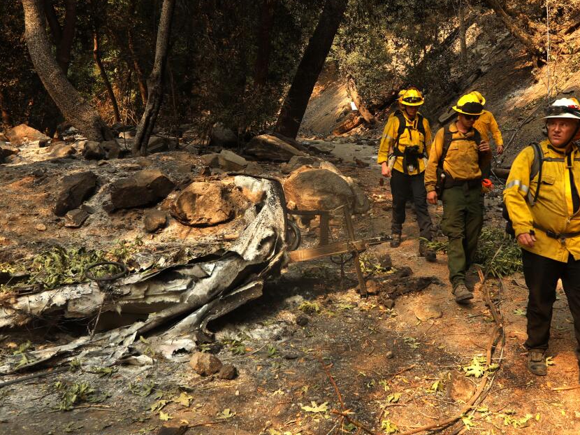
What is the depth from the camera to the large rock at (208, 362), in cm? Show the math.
Edges: (189, 364), (222, 364)
Physical span parallel to the image plane ≈ 27.7 cm
Span in the image = 222 − 189 = 33 px
Focal length ≈ 530 px
Distance = focal length × physical span ÷ span in the image = 530 × 27.7 ÷ 33 = 444.9 cm
